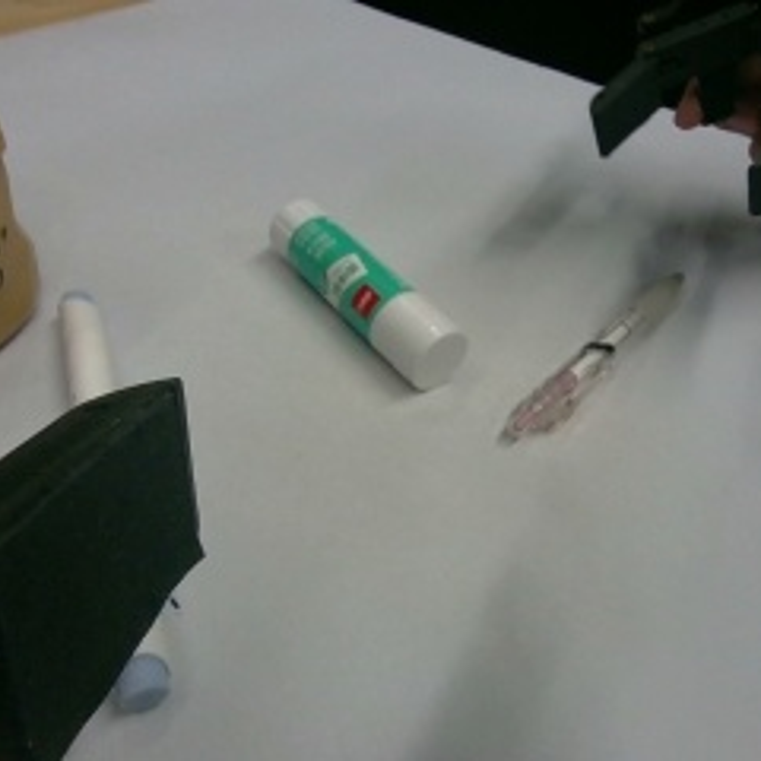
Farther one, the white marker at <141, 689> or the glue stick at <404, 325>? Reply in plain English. Between the white marker at <141, 689> and the glue stick at <404, 325>, the more distant from the lens is the glue stick.
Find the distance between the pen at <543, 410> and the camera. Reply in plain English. The estimated depth of the pen at <543, 410> from the camera is 249 millimeters.
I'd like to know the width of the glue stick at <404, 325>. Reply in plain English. The width across the glue stick at <404, 325> works out to 24 millimeters.
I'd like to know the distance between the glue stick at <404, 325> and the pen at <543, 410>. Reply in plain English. The estimated distance from the pen at <543, 410> to the glue stick at <404, 325> is 59 millimeters.
